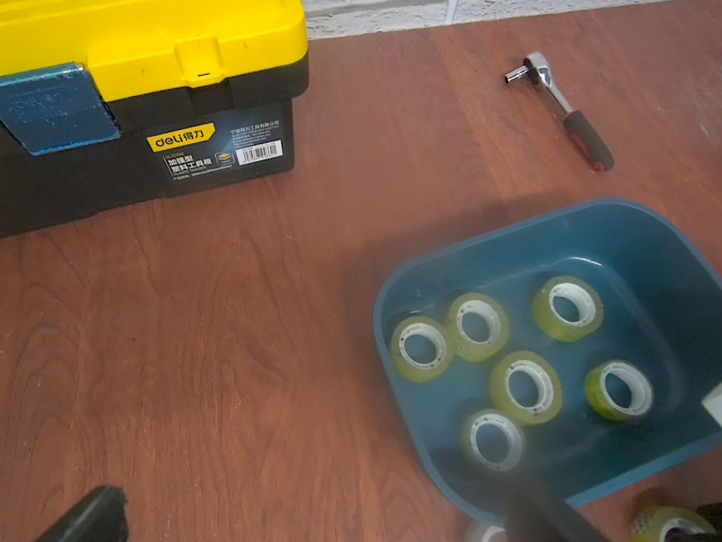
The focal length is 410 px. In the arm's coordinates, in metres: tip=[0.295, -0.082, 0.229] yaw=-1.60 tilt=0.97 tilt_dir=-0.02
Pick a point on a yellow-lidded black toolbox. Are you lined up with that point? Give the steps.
Yellow-lidded black toolbox: pixel (16, 65)
Where the gripper would land if it went straight down: (325, 499)
Offset right in the picture ≈ -0.192 m
Offset up in the picture ≈ 0.222 m
Picture right, in the arm's axes = (cos(yaw), sin(yaw)) = (cos(-1.60), sin(-1.60)) = (-0.029, -1.000)
Picture up, in the arm's axes = (-sin(yaw), cos(yaw)) = (1.000, -0.029)
Move = offset right × picture right + offset up × picture up = -0.192 × (-0.029, -1.000) + 0.222 × (1.000, -0.029) = (0.228, 0.186) m
New position = tip + move = (0.295, -0.082) + (0.228, 0.186) = (0.523, 0.104) m
Distance to move = √(0.228² + 0.186²) = 0.294 m
Lined up (within 0.02 m)? 0.294 ≥ 0.02, so no
